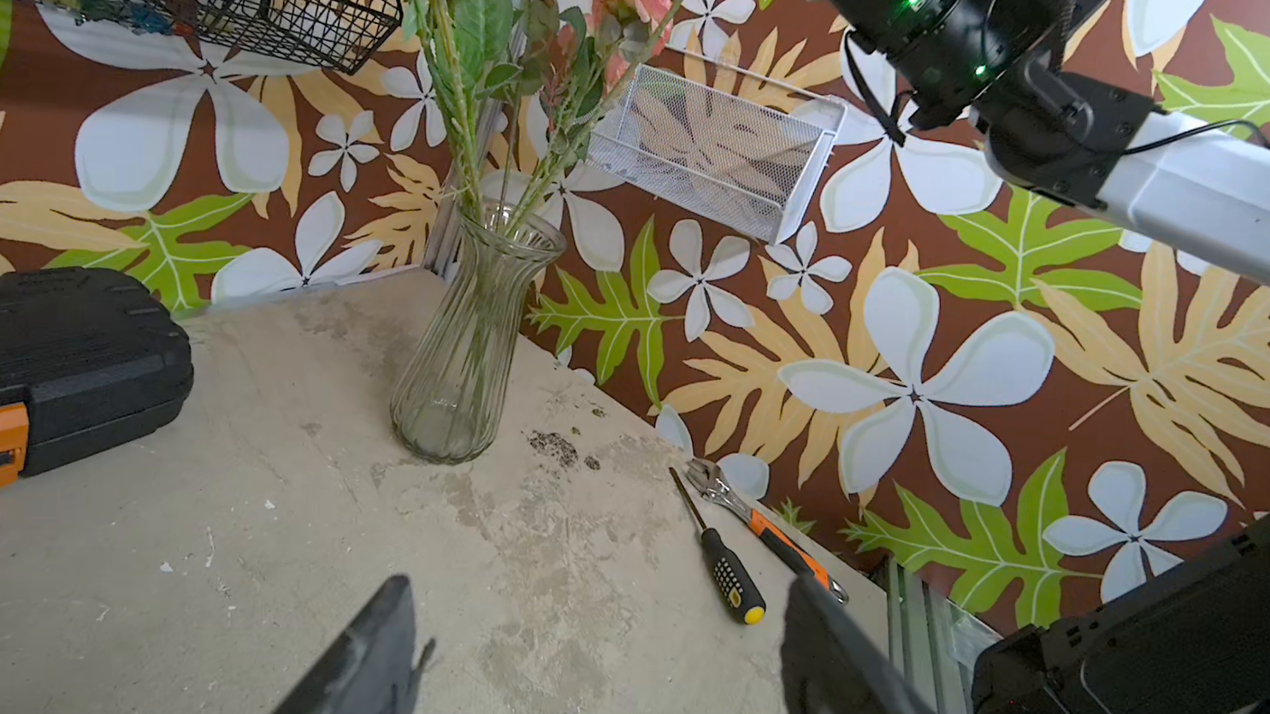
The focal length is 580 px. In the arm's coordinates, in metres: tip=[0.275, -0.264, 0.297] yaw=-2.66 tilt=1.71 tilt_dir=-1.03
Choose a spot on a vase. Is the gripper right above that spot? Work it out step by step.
Vase: at (447, 399)
Spot straight below the gripper: below the image
Offset right in the image ~ -0.061 m
Offset up in the image ~ 0.371 m
Image right, in the arm's axes = (cos(yaw), sin(yaw)) = (cos(-2.66), sin(-2.66)) = (-0.886, -0.463)
Image up, in the arm's axes = (-sin(yaw), cos(yaw)) = (0.463, -0.886)
Move = offset right * image right + offset up * image up = -0.061 * (-0.886, -0.463) + 0.371 * (0.463, -0.886) = (0.226, -0.300) m
Goal = tip + move = (0.275, -0.264) + (0.226, -0.300) = (0.501, -0.564) m
Distance to move = sqrt(0.226**2 + (-0.300)**2) = 0.376 m
Lined up (within 0.02 m)? 0.376 >= 0.02, so no
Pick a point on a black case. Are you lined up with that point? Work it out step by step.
Black case: at (83, 367)
Spot straight below the gripper: below the image
Offset right in the image ~ -0.277 m
Offset up in the image ~ 0.259 m
Image right, in the arm's axes = (cos(yaw), sin(yaw)) = (cos(-2.66), sin(-2.66)) = (-0.886, -0.463)
Image up, in the arm's axes = (-sin(yaw), cos(yaw)) = (0.463, -0.886)
Move = offset right * image right + offset up * image up = -0.277 * (-0.886, -0.463) + 0.259 * (0.463, -0.886) = (0.365, -0.101) m
Goal = tip + move = (0.275, -0.264) + (0.365, -0.101) = (0.640, -0.365) m
Distance to move = sqrt(0.365**2 + (-0.101)**2) = 0.379 m
Lined up (within 0.02 m)? 0.379 >= 0.02, so no
